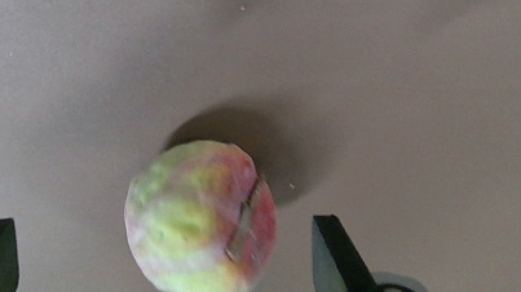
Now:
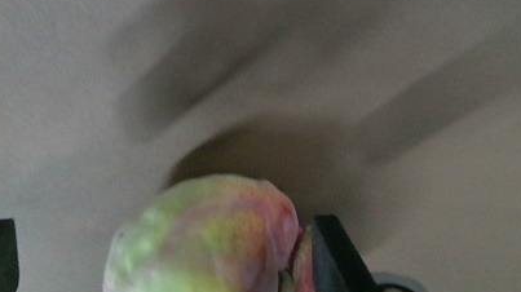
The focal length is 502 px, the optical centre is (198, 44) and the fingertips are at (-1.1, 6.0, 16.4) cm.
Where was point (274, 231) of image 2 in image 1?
[238, 177]
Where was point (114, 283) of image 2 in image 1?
[133, 212]
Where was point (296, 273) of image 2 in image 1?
[253, 204]
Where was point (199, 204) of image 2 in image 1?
[188, 159]
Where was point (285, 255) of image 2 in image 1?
[245, 192]
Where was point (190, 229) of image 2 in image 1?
[182, 175]
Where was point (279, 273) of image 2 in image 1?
[241, 203]
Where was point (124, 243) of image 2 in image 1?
[139, 186]
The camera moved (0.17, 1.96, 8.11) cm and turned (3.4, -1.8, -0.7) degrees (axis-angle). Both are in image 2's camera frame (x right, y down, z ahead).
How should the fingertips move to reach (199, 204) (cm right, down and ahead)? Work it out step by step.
Same point in image 1: (188, 159)
Lens distortion: small
With the camera's turn undone = (188, 159) rotated by (-3.4, 1.8, 0.7) degrees = (202, 191)
Shift in y = 191 - 204 = -13 px
Pixels from centre = 191 - 44 = 147 px
Depth = (focal length · move down - pixels from centre · move ahead) / shift = (502 · 1.96 - 147 · 8.11) / (-13) = (983.92 - 1192.17) / (-13) = -208.25 / (-13) = 16.0 cm
Right of the camera = (x - centre x) · depth / focal length = (199 - 198) · 16.0 / 502 = 0.0 cm
Down from the camera = (y - centre y) · depth / focal length = (204 - 44) · 16.0 / 502 = 5.1 cm
Offset = (right, down, depth) - fingertips = (0.0, 5.1, 16.0) - (-1.1, 6.0, 16.4) = (1.1, -0.9, -0.4) cm
Between the fingers? yes
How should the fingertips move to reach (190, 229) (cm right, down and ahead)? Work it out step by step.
Same point in image 1: (182, 175)
Lens distortion: small
With the camera's turn undone = (182, 175) rotated by (-3.4, 1.8, 0.7) degrees = (196, 207)
Shift in y = 207 - 229 = -22 px
Pixels from centre = 207 - 44 = 163 px
Depth = (focal length · move down - pixels from centre · move ahead) / shift = (502 · 1.96 - 163 · 8.11) / (-22) = (983.92 - 1321.93) / (-22) = -338.01 / (-22) = 15.4 cm
Right of the camera = (x - centre x) · depth / focal length = (190 - 198) · 15.4 / 502 = -0.2 cm
Down from the camera = (y - centre y) · depth / focal length = (229 - 44) · 15.4 / 502 = 5.7 cm
Offset = (right, down, depth) - fingertips = (-0.2, 5.7, 15.4) - (-1.1, 6.0, 16.4) = (0.9, -0.3, -1.0) cm
Between the fingers? yes
